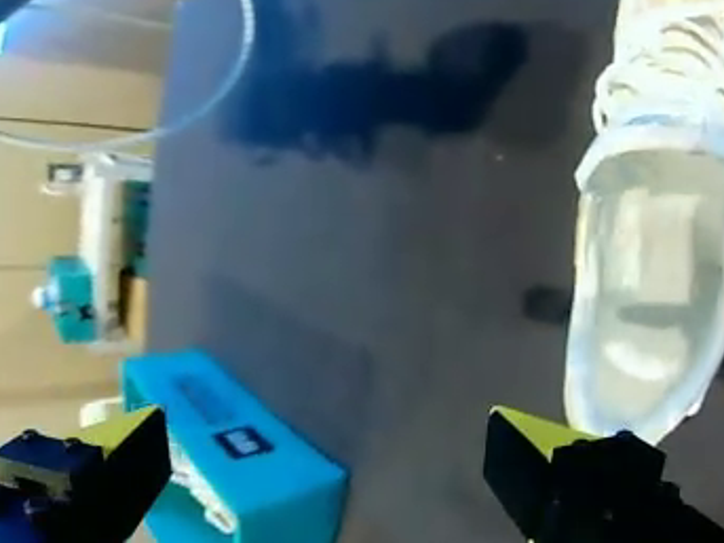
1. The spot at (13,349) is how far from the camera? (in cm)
190.8cm.
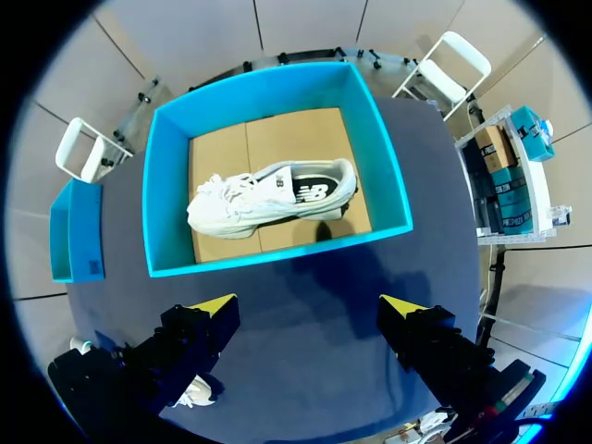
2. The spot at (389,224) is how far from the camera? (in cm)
27.9cm.
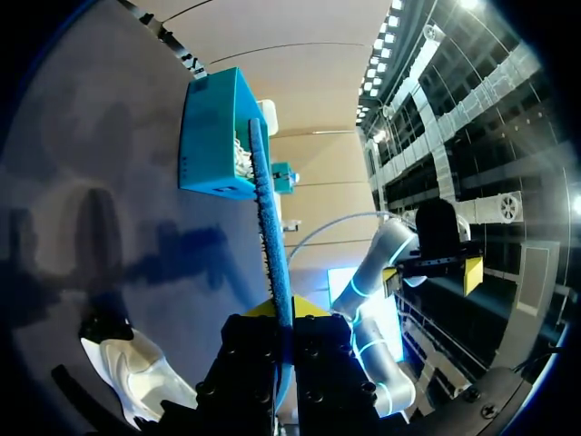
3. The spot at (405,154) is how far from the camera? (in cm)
508.2cm.
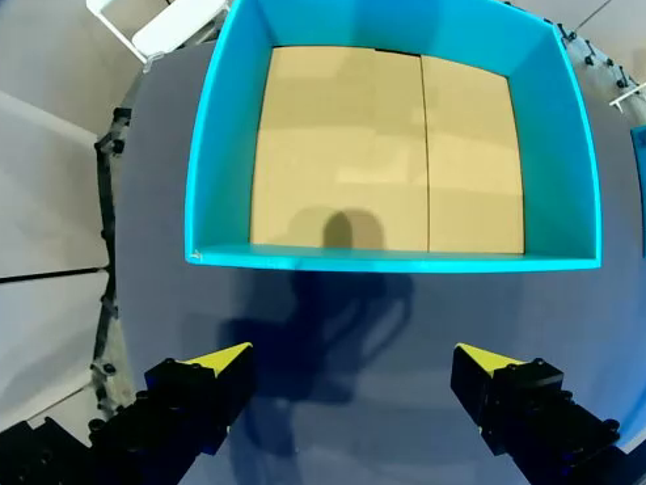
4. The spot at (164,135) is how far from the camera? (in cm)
34.0cm.
